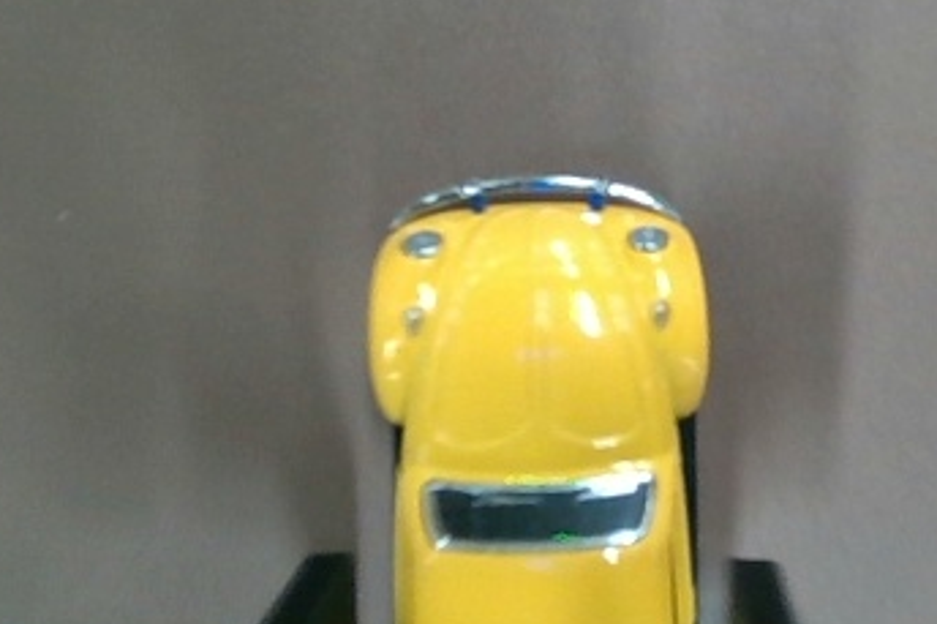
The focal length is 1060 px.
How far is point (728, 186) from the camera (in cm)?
15.8
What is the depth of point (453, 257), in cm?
13.2
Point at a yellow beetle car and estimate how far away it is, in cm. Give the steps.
Position in the image: (537, 303)
Endpoints: (396, 525), (690, 525)
Size in the image = 690 - 396 = 294 px
Real size ≈ 3.6 cm
Distance = focal length × real size / size in the image = 1060 × 3.6 / 294 = 13.0 cm
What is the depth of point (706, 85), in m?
0.156
